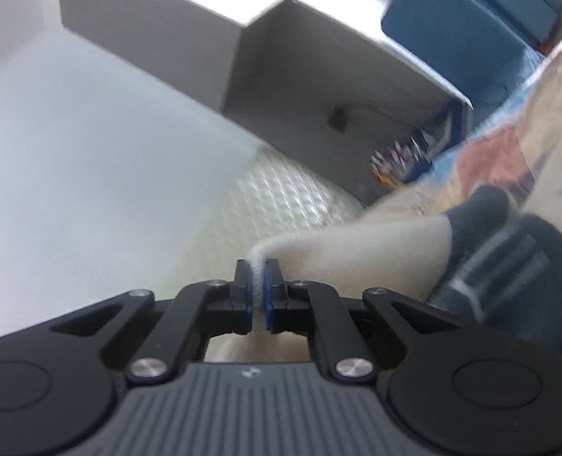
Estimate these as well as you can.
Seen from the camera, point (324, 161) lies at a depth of 150cm.
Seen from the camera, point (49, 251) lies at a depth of 110cm.
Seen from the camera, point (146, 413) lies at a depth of 5cm.
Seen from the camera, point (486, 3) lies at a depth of 139cm.
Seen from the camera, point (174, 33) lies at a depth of 121cm.
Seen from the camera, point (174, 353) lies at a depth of 7cm.
